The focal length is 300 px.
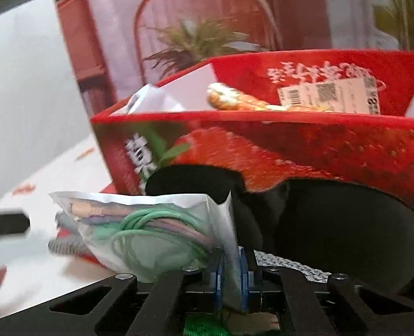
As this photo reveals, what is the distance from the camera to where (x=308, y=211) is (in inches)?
7.32

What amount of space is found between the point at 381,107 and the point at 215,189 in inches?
10.22

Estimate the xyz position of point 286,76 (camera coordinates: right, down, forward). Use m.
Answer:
(0.105, -0.125, 0.387)

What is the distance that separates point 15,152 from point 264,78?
1146 millimetres

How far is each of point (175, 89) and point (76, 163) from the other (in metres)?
0.293

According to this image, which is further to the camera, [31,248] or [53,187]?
[53,187]

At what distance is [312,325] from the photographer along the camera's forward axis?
0.195ft

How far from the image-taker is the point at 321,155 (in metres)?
0.169

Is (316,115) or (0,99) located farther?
(0,99)

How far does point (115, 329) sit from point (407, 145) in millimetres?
156

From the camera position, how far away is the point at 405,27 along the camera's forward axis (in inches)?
18.30

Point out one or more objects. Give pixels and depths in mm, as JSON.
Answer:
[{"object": "black eye mask", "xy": [348, 224], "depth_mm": 172}, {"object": "red strawberry box", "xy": [327, 142], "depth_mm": 163}]

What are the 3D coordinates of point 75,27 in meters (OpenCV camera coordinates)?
(-0.456, -0.482, 0.896)

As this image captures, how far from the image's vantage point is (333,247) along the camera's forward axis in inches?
7.17

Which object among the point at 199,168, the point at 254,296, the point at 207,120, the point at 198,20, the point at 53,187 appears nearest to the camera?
the point at 254,296

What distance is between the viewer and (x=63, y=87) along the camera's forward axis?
3.807 feet

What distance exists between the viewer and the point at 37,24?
3.366ft

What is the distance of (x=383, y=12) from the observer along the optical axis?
476 millimetres
